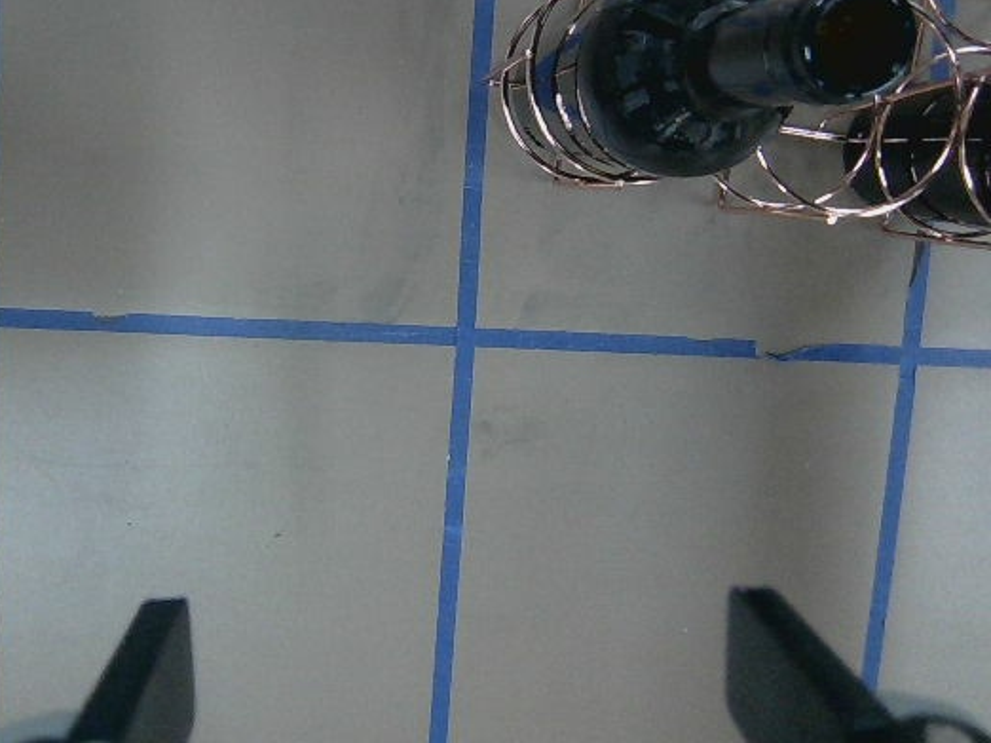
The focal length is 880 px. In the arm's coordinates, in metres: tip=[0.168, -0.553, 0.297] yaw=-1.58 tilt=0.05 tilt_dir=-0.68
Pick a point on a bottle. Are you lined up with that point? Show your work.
Bottle: at (697, 63)
Going straight down, the gripper lands at: (394, 372)
Error right in the image ≈ 0.083 m
Error up in the image ≈ 0.117 m
Image right, in the arm's axes = (cos(yaw), sin(yaw)) = (cos(-1.58), sin(-1.58)) = (-0.009, -1.000)
Image up, in the arm's axes = (-sin(yaw), cos(yaw)) = (1.000, -0.009)
Move = error right × image right + error up × image up = 0.083 × (-0.009, -1.000) + 0.117 × (1.000, -0.009) = (0.116, -0.084) m
Goal = tip + move = (0.168, -0.553) + (0.116, -0.084) = (0.284, -0.637) m
Distance to move = √(0.116² + (-0.084)²) = 0.143 m
Lined up (within 0.02 m)? 0.143 ≥ 0.02, so no
